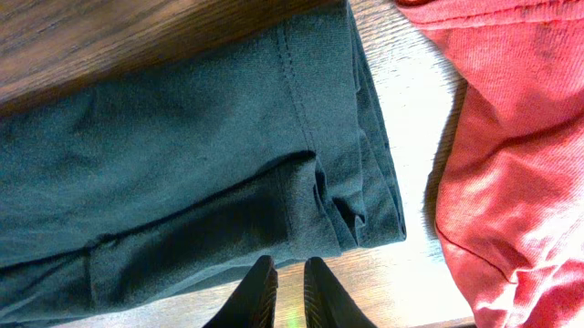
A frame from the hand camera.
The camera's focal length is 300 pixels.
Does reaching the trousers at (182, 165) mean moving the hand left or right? Left, no doubt.
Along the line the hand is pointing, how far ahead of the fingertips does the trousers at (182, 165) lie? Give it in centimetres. Around 6.0 cm to go.
